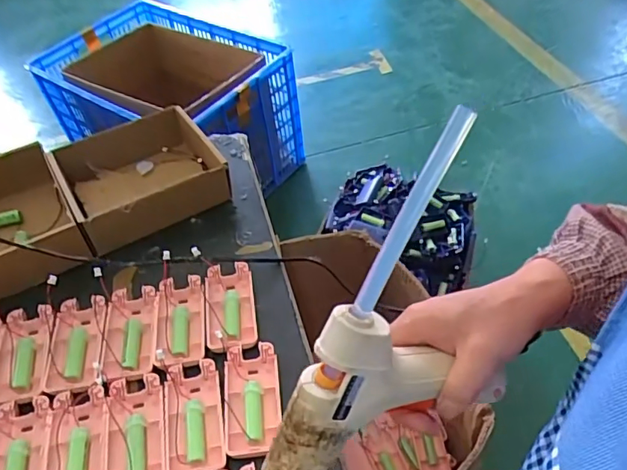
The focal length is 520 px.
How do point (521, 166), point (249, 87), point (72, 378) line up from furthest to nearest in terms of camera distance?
point (521, 166) → point (249, 87) → point (72, 378)

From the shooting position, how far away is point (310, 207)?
1.79 meters

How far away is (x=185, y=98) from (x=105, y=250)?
135.9 cm

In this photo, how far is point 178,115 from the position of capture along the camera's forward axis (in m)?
0.63

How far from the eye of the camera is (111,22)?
175.5cm

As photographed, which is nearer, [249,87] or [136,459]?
[136,459]

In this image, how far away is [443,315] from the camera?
0.33 m

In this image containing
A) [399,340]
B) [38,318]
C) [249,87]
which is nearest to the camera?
[399,340]

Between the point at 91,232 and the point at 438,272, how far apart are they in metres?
0.69

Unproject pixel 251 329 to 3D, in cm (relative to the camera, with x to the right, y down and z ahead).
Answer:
(-5.7, 8.6, 46.8)

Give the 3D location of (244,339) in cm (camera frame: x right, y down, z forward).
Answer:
(-6.2, 9.3, 46.0)

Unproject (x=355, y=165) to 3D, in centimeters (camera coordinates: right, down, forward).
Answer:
(15.1, -25.2, 187.6)

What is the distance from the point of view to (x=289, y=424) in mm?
315

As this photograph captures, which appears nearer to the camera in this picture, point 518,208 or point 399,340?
point 399,340

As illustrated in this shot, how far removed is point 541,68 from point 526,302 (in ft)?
7.26

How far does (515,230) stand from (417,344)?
53.56 inches

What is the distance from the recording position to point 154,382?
439 millimetres

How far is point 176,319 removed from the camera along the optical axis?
19.03 inches

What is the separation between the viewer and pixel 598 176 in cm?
175.4

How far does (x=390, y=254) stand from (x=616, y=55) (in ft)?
8.02

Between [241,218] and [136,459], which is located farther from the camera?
[241,218]

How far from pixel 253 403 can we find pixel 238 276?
0.14m

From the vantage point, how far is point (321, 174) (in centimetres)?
183.7
